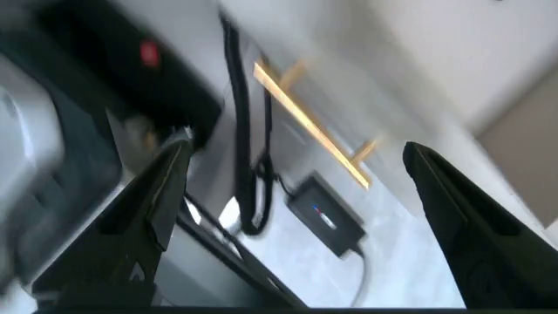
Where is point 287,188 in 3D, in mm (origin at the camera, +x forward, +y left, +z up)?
(772, -24, -82)

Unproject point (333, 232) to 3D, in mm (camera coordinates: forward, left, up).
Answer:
(803, -155, -208)

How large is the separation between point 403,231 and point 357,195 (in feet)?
0.64

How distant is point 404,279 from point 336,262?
23.2 cm

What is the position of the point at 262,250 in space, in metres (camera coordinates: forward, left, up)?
(0.840, 0.046, -0.271)

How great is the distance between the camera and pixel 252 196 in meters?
0.50

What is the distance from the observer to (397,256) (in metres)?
0.86

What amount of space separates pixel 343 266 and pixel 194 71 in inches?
26.85

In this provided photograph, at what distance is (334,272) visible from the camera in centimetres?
85.0

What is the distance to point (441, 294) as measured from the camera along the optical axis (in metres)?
0.89

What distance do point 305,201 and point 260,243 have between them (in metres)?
0.19

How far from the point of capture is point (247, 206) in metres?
0.51

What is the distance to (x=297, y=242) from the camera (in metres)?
0.82

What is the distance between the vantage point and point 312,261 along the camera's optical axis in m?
0.84

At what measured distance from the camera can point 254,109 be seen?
0.46m

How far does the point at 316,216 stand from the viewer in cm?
78.7

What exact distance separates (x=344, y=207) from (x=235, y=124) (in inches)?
18.10

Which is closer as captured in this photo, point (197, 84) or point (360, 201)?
point (197, 84)

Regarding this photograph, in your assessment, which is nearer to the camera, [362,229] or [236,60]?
[236,60]

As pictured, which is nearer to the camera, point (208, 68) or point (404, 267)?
point (208, 68)

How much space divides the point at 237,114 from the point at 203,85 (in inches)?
3.13
